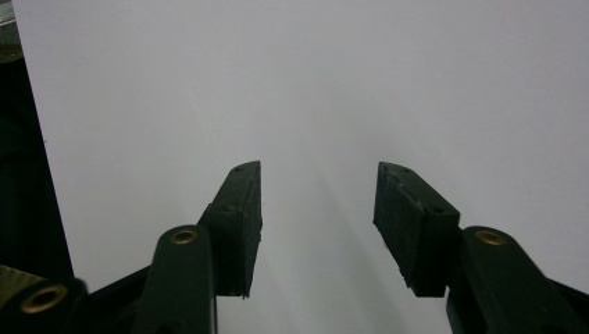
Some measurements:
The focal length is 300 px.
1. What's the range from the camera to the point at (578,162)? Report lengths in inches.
9.0 inches.
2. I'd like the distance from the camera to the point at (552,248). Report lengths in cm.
20.8 centimetres.
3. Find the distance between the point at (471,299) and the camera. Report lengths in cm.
6.1 centimetres.
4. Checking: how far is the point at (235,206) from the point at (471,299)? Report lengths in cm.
5.6 centimetres.
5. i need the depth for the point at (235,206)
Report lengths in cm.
7.5 centimetres.
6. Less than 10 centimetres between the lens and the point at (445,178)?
No.
